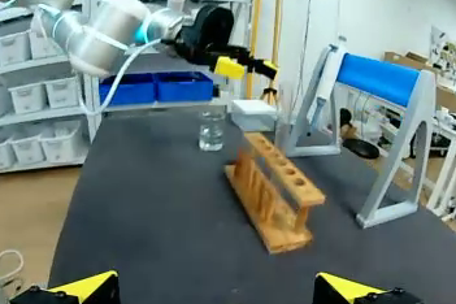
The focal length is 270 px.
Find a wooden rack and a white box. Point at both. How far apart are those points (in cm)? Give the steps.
Wooden rack: pixel (278, 221), depth ≈ 40.5 cm
White box: pixel (26, 96), depth ≈ 166.2 cm
Gap in the image plane ≈ 172.2 cm
Depth gap = 166.2 − 40.5 = 125.7 cm
Total distance = √(gap in the image plane² + depth gap²) = √(172.2² + 125.7²) = 213.2 cm
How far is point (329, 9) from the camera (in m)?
2.401
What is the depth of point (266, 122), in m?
0.794
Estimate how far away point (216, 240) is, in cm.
38.1
